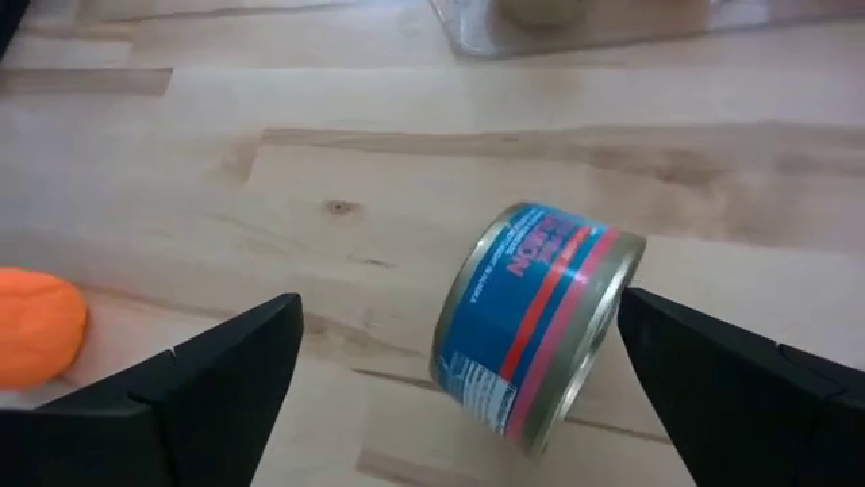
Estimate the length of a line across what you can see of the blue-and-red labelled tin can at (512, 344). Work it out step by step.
Real span ≈ 7.4 cm
Edge pixels: (479, 417), (574, 214)
Apparent span = √((574 − 479)² + (417 − 214)²) = 224 px
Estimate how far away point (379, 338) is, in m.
0.222
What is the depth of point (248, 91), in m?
0.293
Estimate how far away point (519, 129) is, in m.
0.232
